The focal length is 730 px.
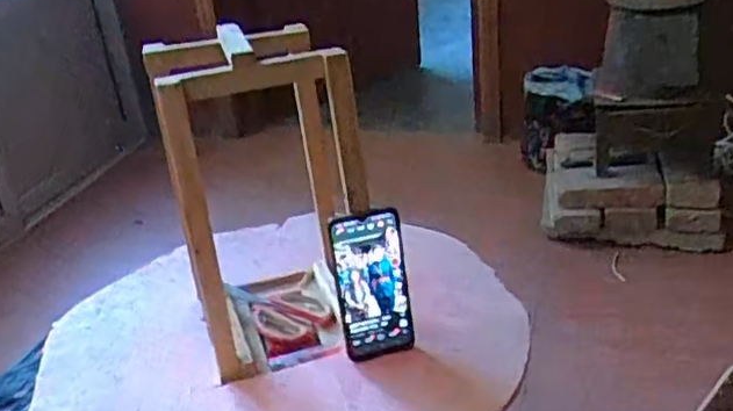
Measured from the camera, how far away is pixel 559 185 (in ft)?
5.93

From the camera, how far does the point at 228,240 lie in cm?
106.5

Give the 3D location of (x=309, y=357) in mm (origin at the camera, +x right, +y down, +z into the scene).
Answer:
(-63, 168, 809)

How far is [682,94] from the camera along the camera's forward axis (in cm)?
161.6

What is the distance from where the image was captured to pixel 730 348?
1.42 m

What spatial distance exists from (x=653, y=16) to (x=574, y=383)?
0.78 meters

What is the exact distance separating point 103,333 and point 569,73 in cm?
139.0

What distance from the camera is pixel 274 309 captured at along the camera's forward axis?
87.8 centimetres

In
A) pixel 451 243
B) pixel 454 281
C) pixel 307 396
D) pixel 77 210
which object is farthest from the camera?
pixel 77 210

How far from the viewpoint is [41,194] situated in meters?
2.08

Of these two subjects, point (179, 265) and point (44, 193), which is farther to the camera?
point (44, 193)

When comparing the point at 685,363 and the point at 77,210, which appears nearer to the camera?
the point at 685,363

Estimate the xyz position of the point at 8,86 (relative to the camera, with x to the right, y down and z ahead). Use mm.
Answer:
(-912, -304, 1857)

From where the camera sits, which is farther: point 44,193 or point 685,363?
point 44,193

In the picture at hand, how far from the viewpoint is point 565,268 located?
1737 millimetres

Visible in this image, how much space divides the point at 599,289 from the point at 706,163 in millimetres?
563

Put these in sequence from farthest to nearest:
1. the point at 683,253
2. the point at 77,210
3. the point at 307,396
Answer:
the point at 77,210
the point at 683,253
the point at 307,396

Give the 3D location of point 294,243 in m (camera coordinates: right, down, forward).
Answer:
(-0.100, 0.052, 1.010)

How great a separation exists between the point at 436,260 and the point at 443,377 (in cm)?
19.9

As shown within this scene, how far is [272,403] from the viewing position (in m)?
0.73

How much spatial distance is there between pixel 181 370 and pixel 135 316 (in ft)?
0.43

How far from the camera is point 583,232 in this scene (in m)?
1.70

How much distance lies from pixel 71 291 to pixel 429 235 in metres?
0.97
